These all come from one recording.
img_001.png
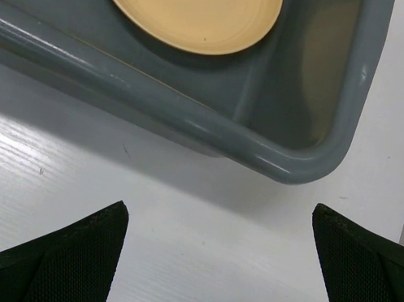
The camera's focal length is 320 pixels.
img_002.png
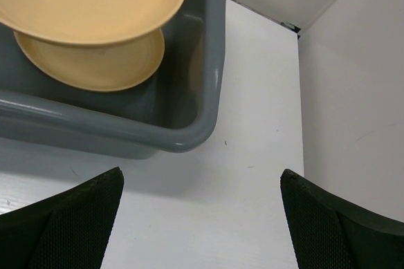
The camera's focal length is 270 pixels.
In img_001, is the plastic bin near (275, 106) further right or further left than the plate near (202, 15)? Right.
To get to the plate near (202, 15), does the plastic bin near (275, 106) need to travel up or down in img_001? Up.
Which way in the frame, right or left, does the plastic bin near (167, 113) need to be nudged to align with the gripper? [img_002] Right.
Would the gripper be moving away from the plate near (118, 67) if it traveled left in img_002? No.
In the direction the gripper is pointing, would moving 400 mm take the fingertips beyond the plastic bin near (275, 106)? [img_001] Yes.
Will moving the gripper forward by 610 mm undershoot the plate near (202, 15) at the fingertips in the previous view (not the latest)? No.
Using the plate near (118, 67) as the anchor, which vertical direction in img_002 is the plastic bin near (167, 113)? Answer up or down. Down.
